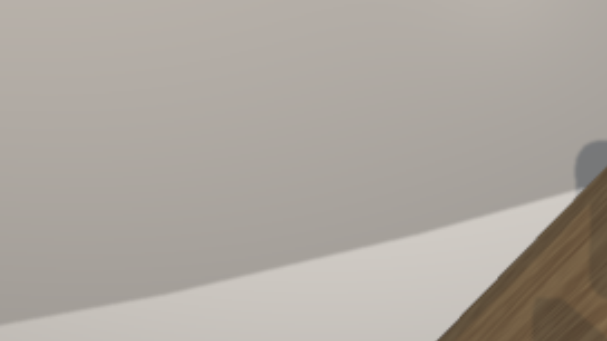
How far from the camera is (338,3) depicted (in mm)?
413

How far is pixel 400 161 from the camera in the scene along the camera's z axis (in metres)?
0.46

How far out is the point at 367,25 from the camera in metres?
0.42

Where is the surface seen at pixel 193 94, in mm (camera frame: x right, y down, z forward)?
(-57, -39, 436)

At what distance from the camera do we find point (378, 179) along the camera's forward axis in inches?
18.46

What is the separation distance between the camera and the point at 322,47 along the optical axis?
16.75 inches

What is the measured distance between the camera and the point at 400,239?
1.612 feet

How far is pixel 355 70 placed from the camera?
433 mm

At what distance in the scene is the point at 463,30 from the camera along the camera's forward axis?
0.42 meters

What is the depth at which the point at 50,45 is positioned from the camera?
1.367 feet
